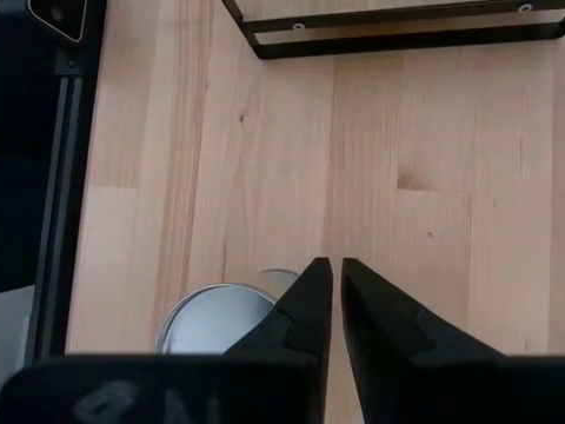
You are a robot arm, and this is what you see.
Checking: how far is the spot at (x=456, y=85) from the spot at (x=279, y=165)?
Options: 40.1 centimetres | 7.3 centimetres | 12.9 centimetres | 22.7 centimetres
12.9 centimetres

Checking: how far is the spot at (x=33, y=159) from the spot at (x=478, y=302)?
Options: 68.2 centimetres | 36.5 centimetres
36.5 centimetres

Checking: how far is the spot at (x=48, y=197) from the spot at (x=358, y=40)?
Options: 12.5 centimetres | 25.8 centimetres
25.8 centimetres

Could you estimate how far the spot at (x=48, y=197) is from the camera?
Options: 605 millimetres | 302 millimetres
302 millimetres

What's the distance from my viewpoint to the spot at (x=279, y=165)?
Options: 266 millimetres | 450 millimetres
266 millimetres

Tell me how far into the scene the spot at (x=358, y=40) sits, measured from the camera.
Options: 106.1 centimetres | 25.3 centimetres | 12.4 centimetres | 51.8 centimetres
25.3 centimetres

